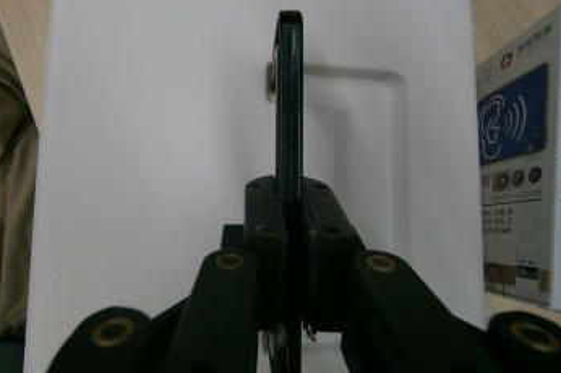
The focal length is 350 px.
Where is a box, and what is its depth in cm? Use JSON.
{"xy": [534, 78], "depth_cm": 16.6}
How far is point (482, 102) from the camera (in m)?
0.205
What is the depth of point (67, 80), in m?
0.120
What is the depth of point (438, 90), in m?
0.127
